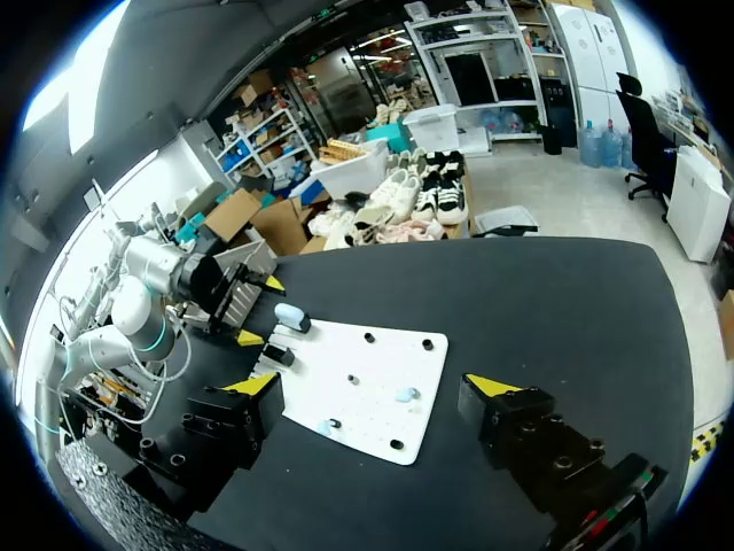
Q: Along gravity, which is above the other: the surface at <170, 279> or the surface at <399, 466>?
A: the surface at <170, 279>
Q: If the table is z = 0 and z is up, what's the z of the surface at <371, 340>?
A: 15mm
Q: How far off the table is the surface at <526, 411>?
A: 187mm
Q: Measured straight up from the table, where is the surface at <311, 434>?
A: 0mm
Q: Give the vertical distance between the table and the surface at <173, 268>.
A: 211mm
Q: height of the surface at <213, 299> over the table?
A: 131mm
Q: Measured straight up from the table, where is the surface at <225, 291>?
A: 122mm
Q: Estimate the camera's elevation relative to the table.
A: 268mm
